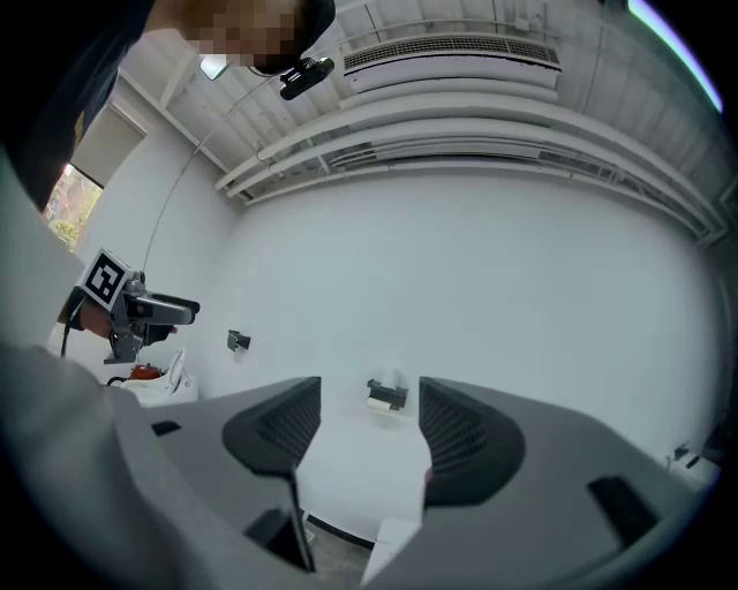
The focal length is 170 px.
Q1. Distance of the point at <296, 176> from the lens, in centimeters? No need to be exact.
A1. Depth: 157 centimeters.

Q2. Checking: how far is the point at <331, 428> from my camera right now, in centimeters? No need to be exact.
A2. 71 centimeters.

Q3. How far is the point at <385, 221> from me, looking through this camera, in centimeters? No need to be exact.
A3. Its depth is about 99 centimeters.

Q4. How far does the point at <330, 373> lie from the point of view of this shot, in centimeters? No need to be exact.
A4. It's about 81 centimeters away.

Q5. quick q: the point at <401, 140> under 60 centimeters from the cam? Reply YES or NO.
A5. NO

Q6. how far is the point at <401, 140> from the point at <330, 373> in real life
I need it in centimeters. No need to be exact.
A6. Roughly 146 centimeters in a straight line.

